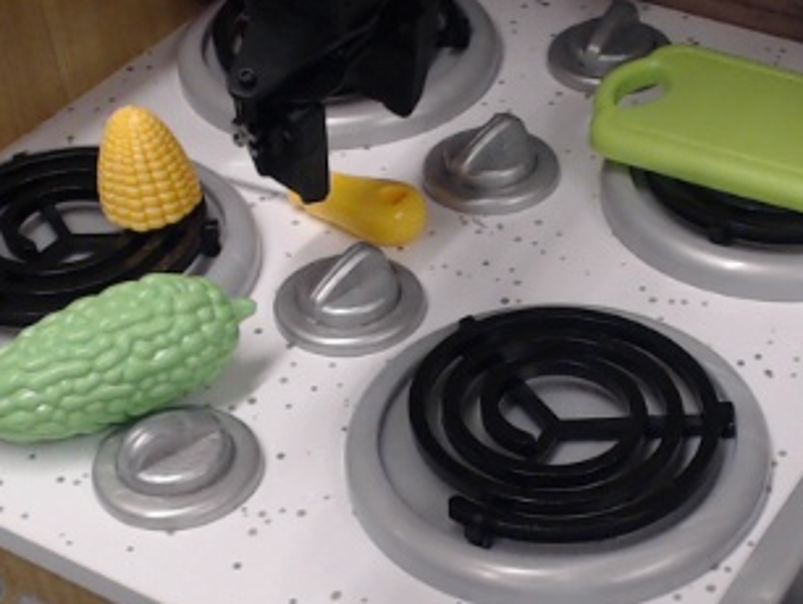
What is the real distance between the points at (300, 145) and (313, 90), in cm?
2.1
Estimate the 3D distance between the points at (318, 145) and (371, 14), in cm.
4.6
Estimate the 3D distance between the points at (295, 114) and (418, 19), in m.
0.063
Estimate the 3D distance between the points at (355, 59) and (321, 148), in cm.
3.4
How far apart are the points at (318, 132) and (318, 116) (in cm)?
0.7
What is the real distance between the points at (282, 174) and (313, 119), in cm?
4.3
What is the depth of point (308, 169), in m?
0.536
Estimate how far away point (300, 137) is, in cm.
51.9
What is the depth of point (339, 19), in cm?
50.5
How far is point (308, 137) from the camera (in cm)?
52.3
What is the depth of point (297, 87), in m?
0.526
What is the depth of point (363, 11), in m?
0.515
